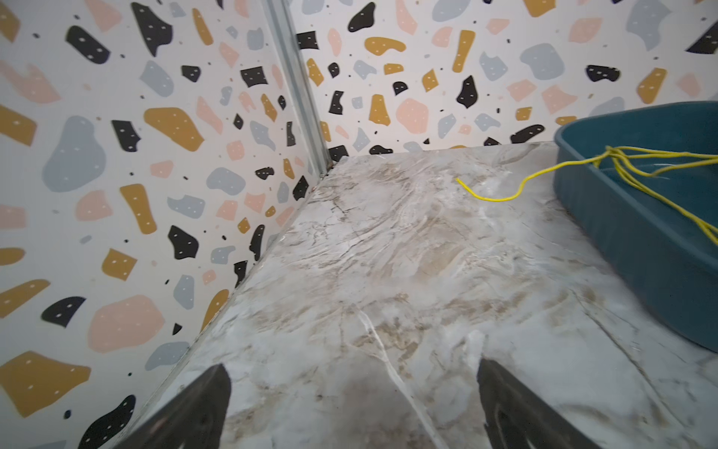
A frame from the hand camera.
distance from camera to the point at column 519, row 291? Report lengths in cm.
The depth is 21.7 centimeters.
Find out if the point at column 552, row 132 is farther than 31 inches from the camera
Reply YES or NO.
NO.
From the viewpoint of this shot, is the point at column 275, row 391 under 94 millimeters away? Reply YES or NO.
NO.
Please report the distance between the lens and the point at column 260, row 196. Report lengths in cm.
Around 41.7 centimeters.
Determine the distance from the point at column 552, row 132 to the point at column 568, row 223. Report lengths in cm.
Best guess: 22.5 centimeters.
